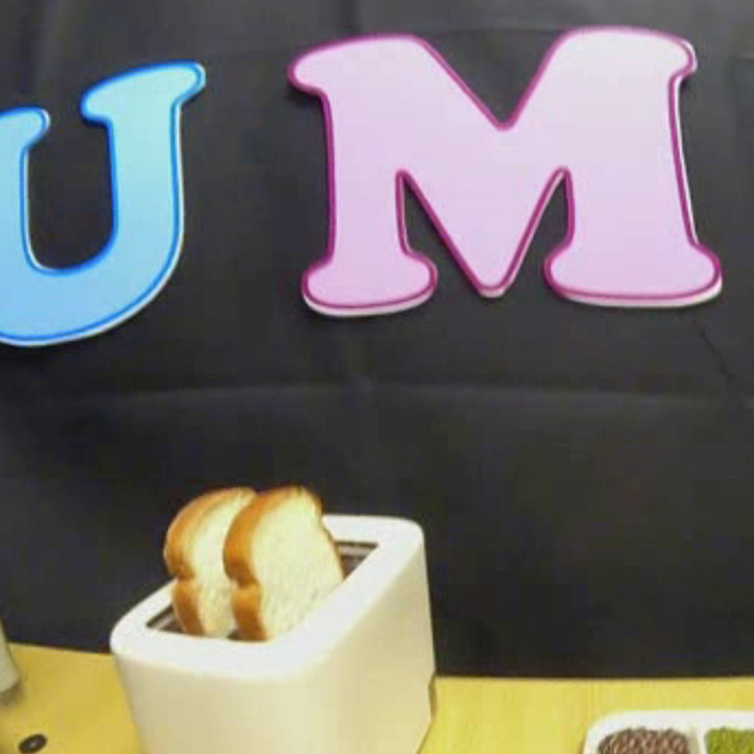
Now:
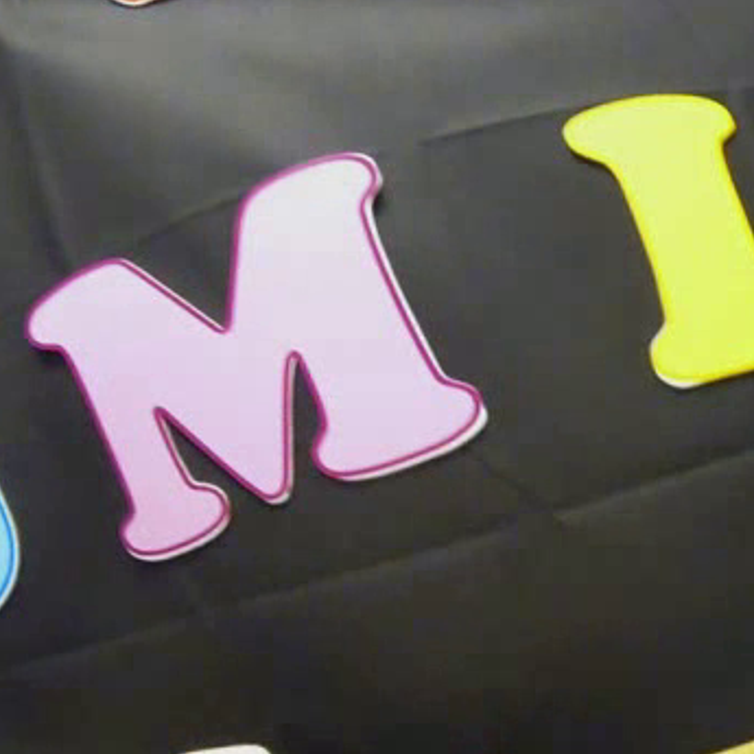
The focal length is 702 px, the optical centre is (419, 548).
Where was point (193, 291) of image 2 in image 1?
[482, 88]
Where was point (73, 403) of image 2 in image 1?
[311, 143]
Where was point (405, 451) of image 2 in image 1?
[635, 291]
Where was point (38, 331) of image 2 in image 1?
[303, 71]
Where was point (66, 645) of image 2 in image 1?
[175, 385]
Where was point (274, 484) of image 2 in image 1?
[494, 276]
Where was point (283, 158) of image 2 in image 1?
[606, 19]
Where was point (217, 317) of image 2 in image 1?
[500, 115]
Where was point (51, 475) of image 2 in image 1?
[247, 207]
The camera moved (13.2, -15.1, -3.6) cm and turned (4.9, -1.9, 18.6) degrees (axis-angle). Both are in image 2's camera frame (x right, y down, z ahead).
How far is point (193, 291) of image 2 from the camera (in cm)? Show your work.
In image 1: (482, 88)
Lens distortion: too large to triangulate
Depth by eye ≈ 55.8 cm
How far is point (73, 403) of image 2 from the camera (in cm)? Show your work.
In image 1: (311, 143)
Lens distortion: too large to triangulate
Depth by eye ≈ 59.0 cm
